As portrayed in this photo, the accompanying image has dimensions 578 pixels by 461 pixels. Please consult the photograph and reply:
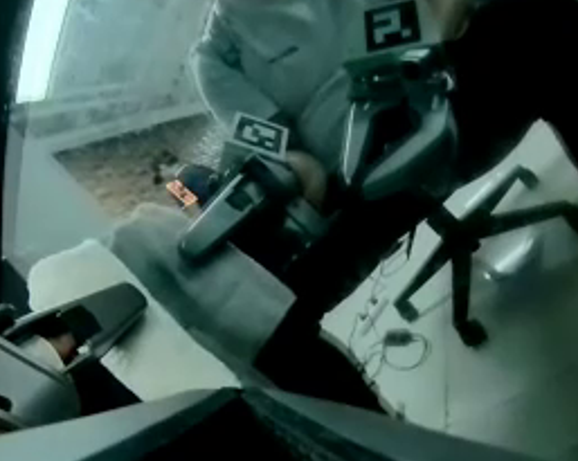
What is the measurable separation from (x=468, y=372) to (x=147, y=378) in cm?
79.8

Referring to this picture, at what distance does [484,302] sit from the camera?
2.845 ft

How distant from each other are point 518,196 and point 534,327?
54.3 cm

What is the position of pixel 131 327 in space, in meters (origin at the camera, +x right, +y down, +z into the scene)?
(-0.097, 0.062, 0.195)

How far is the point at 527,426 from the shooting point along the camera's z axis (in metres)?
0.521

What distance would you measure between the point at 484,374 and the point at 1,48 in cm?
101.0

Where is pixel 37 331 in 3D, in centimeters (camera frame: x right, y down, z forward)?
(-11.2, 4.7, 12.6)

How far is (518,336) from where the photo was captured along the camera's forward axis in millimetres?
695

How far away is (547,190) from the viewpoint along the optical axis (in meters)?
0.939

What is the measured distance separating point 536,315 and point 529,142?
2.654 feet

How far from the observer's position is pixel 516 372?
63.3 cm

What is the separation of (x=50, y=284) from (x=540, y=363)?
0.808 metres

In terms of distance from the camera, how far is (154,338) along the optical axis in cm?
20.1

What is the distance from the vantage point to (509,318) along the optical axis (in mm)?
754

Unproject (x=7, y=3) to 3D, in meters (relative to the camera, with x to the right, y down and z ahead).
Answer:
(-0.269, -0.224, 0.226)

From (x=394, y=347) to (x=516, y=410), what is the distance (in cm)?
51.5

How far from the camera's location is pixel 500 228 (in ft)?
2.787

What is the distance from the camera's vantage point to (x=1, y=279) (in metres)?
0.495
